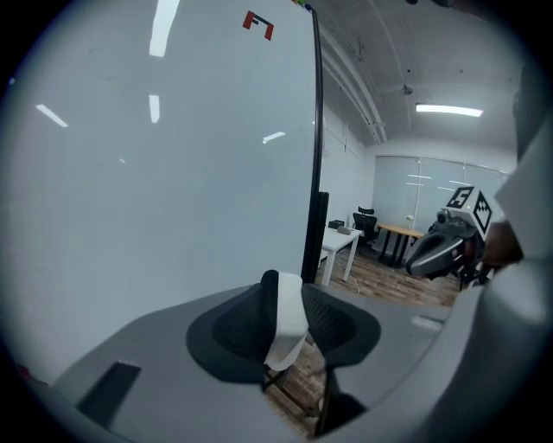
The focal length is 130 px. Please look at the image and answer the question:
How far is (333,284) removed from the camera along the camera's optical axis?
1.63m

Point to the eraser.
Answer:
(286, 316)

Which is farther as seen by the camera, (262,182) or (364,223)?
(364,223)

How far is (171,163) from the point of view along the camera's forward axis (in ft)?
0.27

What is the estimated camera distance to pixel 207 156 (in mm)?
99

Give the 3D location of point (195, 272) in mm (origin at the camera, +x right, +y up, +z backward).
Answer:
(-81, -51, -110)

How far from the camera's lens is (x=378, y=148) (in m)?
2.55

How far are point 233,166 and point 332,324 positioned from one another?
0.15 meters

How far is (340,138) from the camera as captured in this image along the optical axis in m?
1.92

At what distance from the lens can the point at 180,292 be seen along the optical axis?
3.98 inches

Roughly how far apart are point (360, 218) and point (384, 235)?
805 millimetres

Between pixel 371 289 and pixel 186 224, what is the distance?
216.9 centimetres

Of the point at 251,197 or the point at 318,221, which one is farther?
the point at 318,221

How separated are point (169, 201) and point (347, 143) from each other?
2851mm

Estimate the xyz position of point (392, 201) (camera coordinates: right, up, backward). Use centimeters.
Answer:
(269.2, 46.3, -247.5)

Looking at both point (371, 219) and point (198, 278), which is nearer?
point (198, 278)

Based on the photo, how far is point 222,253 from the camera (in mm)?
127

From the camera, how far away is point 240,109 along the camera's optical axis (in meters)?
0.10
